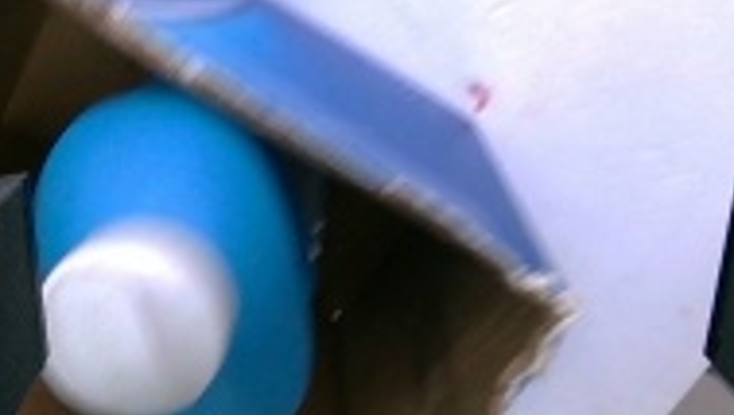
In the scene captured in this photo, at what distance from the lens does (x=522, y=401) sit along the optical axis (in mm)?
365

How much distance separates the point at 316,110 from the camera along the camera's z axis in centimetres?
18.1

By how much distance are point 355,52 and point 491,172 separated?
7.6cm

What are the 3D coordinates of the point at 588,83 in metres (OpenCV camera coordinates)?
(0.082, -0.047, 0.323)

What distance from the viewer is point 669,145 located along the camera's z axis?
1.089 ft

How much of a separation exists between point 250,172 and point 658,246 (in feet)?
0.705

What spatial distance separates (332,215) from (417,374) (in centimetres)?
10.9

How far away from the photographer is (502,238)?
18.7cm

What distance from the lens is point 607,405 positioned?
367 millimetres

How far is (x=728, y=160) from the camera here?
335mm

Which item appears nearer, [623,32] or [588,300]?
[623,32]

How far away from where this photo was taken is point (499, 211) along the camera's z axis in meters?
0.210

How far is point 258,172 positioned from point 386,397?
0.320 ft

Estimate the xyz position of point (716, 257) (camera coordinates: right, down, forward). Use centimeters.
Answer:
(14.0, 2.0, 35.0)

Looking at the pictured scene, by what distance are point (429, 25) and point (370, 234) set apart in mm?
85

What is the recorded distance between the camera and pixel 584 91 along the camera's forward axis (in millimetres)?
324

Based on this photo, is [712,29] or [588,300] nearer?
[712,29]

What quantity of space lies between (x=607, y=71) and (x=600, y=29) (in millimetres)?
16

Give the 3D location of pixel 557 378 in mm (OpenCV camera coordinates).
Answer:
(79, 72, 362)

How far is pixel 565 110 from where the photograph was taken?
326 millimetres
